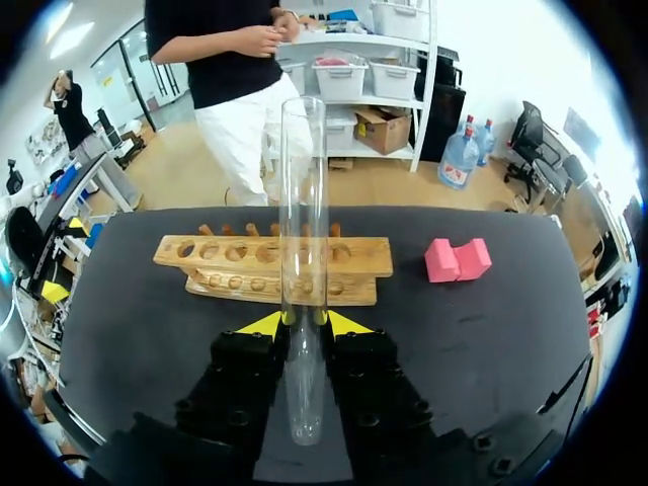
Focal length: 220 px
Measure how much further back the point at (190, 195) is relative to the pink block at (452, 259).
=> 140.4 centimetres
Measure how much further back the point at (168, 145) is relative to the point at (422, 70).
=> 133.1 centimetres
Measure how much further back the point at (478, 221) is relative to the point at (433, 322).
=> 7.6 centimetres
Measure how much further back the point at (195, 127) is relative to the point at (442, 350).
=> 238.8 centimetres
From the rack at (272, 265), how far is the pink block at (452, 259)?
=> 20.4 centimetres
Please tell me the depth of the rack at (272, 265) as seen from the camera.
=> 17.5 centimetres
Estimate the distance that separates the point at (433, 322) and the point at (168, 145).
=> 339.6 centimetres
